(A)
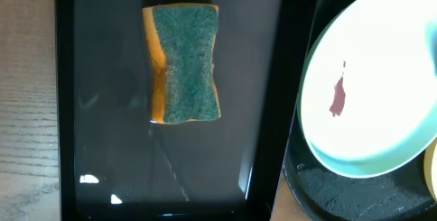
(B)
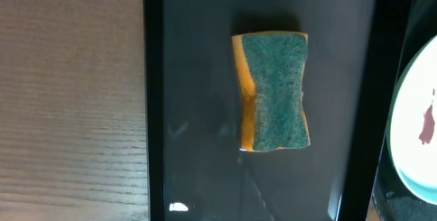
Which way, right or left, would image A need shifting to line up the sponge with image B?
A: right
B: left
A
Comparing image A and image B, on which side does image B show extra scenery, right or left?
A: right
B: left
B
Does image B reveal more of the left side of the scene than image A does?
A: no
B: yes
B
